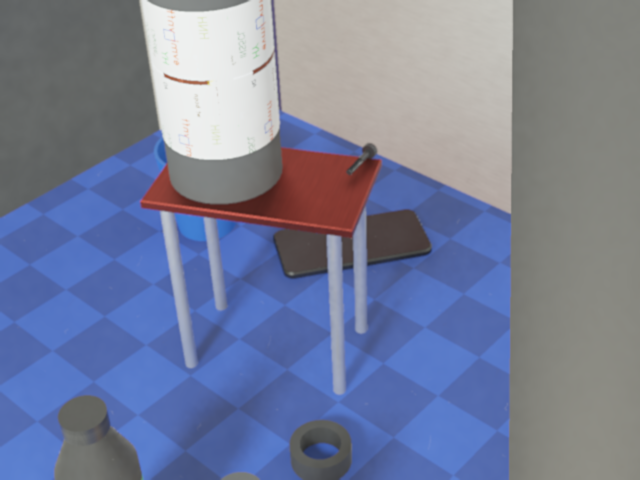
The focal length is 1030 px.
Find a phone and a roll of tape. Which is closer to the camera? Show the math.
Phone: at (382, 244), depth ≈ 99.4 cm
Roll of tape: at (320, 436), depth ≈ 80.7 cm
Comparison: 80.7 < 99.4
Answer: roll of tape
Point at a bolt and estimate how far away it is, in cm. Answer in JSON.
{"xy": [368, 153], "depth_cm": 80.0}
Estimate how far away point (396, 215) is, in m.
1.030
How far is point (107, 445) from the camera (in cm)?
63.7
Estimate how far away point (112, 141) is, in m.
1.385
